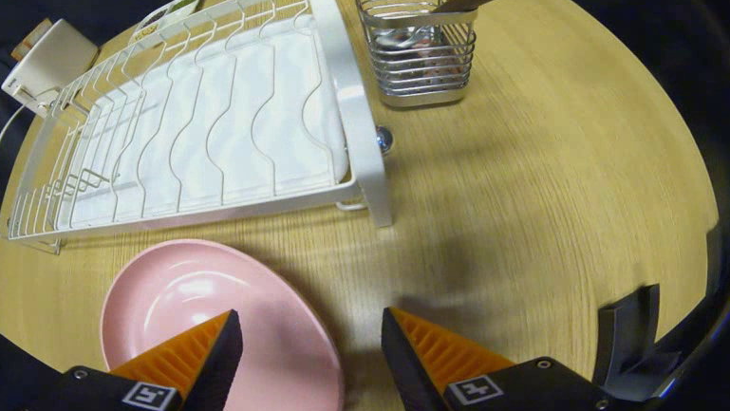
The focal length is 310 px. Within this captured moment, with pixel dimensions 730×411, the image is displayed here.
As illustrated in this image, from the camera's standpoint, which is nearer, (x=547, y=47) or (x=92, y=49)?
(x=547, y=47)

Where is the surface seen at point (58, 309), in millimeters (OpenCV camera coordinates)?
(-334, 148, 200)

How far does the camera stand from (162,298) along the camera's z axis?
179 mm

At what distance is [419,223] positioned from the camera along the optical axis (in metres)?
0.182

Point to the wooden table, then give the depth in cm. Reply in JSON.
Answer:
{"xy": [543, 151], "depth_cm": 18.5}

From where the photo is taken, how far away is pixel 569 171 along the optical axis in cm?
17.7

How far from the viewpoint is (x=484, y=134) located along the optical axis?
7.67 inches

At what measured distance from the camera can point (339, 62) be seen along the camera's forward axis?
0.306 ft

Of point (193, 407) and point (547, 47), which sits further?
point (547, 47)

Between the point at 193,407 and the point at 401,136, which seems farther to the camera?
the point at 401,136

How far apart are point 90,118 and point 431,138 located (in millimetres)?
438

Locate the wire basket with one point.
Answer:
[414,32]

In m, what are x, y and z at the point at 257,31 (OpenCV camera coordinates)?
(-0.108, -0.218, 0.274)

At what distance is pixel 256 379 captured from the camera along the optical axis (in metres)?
0.156

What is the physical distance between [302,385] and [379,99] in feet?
0.728

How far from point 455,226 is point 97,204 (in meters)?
0.333

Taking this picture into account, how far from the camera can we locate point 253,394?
5.99 inches

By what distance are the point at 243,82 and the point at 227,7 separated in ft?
0.305

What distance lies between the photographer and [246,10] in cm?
32.6
